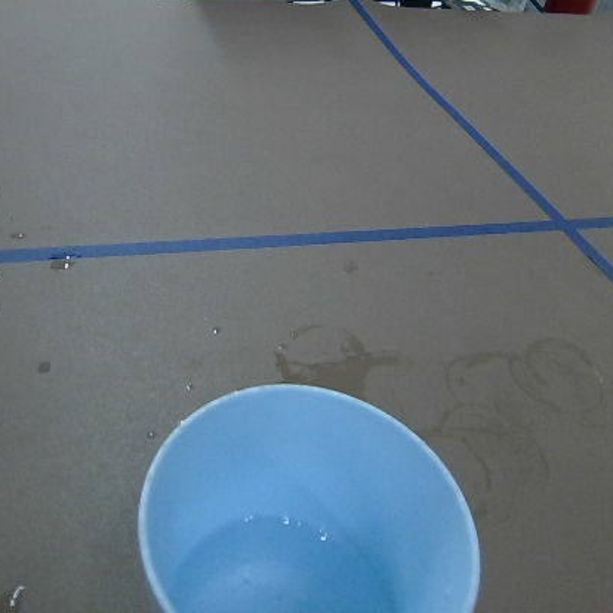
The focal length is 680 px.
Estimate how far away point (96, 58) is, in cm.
54.4
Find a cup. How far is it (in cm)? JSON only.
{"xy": [292, 498], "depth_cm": 20.4}
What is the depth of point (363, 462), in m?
0.187
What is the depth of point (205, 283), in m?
0.343
